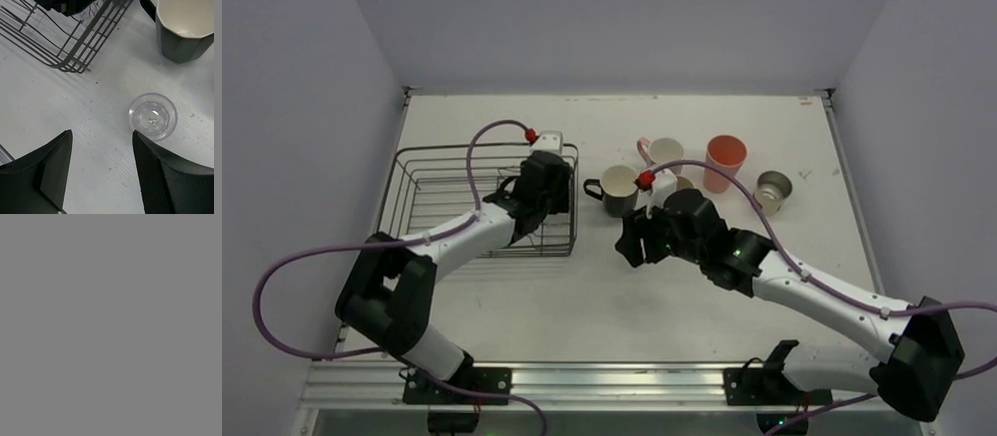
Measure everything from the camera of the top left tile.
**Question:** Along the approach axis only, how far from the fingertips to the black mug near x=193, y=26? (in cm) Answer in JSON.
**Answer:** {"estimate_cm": 11.5}

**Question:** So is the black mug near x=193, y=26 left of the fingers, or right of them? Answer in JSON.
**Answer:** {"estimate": "right"}

